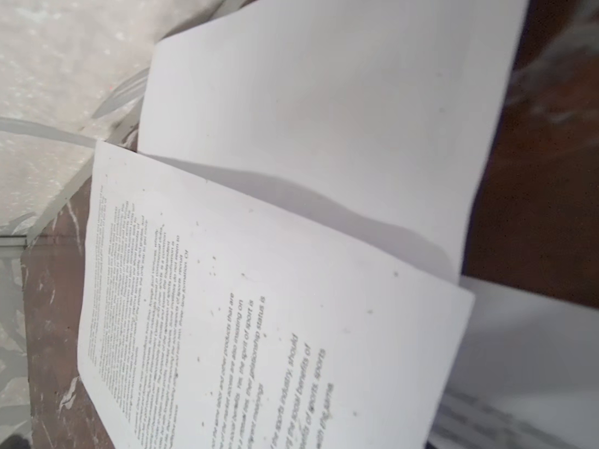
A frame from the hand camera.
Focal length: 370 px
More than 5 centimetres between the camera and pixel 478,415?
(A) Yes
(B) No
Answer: A
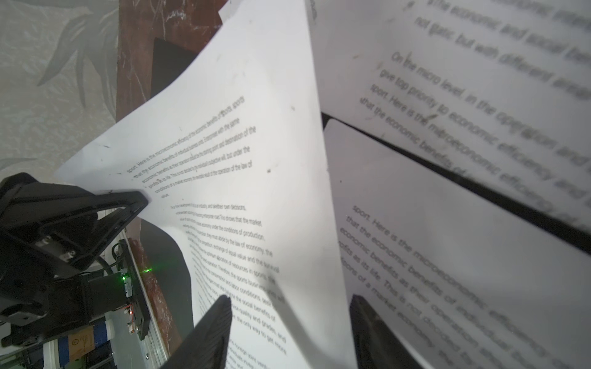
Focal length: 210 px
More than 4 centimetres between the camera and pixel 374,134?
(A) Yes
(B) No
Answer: A
